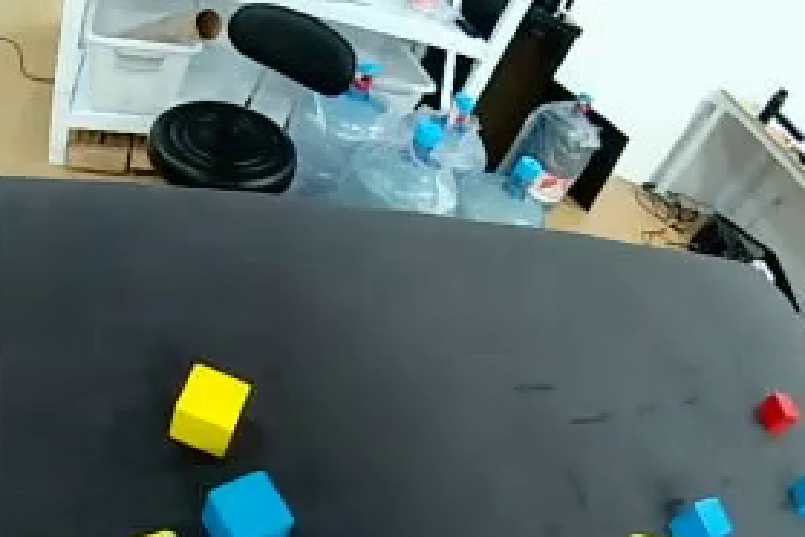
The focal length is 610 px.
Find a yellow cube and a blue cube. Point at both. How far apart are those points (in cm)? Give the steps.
Yellow cube: pixel (209, 408), depth: about 27.6 cm
Blue cube: pixel (246, 518), depth: about 24.7 cm
Difference in the image plane: about 5.0 cm
Depth difference = 27.6 - 24.7 = 2.9 cm
Total distance = sqrt(difference in the image plane^2 + depth difference^2) = sqrt(5.0^2 + 2.9^2) = 5.8 cm
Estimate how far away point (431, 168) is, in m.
1.308
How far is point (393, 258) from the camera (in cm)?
46.1
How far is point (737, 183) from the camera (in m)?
2.857
